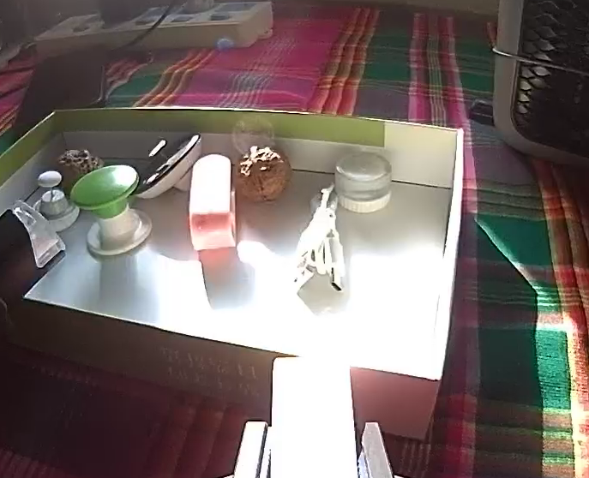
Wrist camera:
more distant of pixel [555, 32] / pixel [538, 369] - pixel [555, 32]
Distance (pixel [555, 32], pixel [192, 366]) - 23.6 cm
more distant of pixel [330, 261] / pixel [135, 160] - pixel [135, 160]
